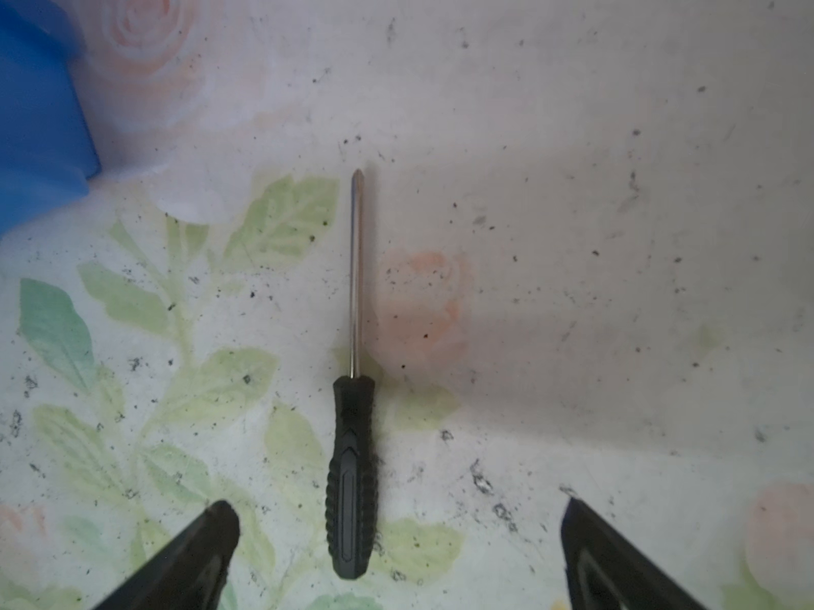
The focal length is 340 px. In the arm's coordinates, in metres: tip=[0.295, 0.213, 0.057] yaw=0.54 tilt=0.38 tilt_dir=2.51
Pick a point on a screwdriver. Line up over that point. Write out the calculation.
Screwdriver: pixel (350, 491)
Where the gripper would land: (410, 437)
Gap right in the picture ≈ -0.021 m
Gap up in the picture ≈ -0.015 m
Picture right, in the arm's axes = (cos(yaw), sin(yaw)) = (cos(0.54), sin(0.54)) = (0.858, 0.514)
Picture up, in the arm's axes = (-sin(yaw), cos(yaw)) = (-0.514, 0.858)
Move = gap right × picture right + gap up × picture up = -0.021 × (0.858, 0.514) + (-0.015) × (-0.514, 0.858) = (-0.010, -0.024) m
Goal = tip + move = (0.295, 0.213) + (-0.010, -0.024) = (0.285, 0.189) m
Distance to move = √((-0.010)² + (-0.024)²) = 0.026 m
Already lined up (within 0.02 m)? 0.026 ≥ 0.02, so no
